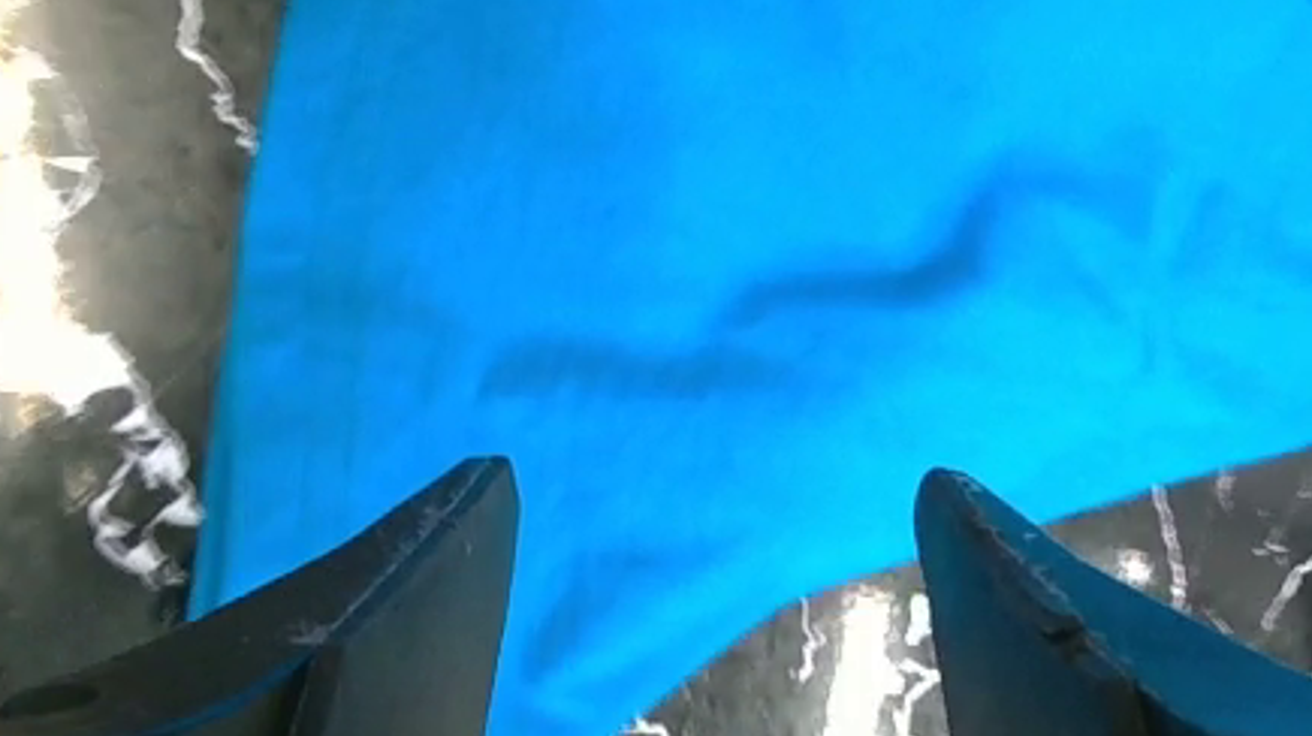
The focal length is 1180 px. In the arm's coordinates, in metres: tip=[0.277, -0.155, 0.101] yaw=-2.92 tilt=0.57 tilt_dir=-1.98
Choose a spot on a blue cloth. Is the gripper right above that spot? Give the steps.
Blue cloth: at (1084, 58)
Going straight down, the gripper lands at: (572, 289)
Error right in the image ≈ 0.104 m
Error up in the image ≈ 0.037 m
Image right, in the arm's axes = (cos(yaw), sin(yaw)) = (cos(-2.92), sin(-2.92)) = (-0.976, -0.220)
Image up, in the arm's axes = (-sin(yaw), cos(yaw)) = (0.220, -0.976)
Move = error right * image right + error up * image up = 0.104 * (-0.976, -0.220) + 0.037 * (0.220, -0.976) = (-0.093, -0.059) m
Target = tip + move = (0.277, -0.155) + (-0.093, -0.059) = (0.184, -0.214) m
Distance to move = sqrt((-0.093)^2 + (-0.059)^2) = 0.110 m
Lined up (within 0.02 m)? 0.110 >= 0.02, so no
